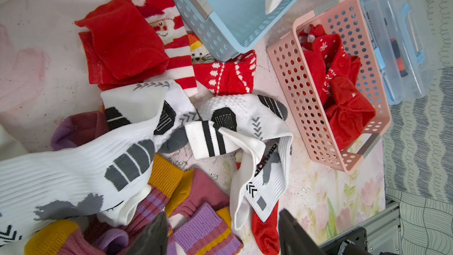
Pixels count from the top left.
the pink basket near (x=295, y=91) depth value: 348 mm
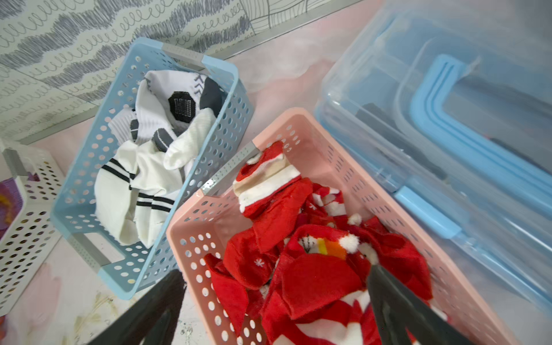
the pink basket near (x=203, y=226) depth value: 274 mm
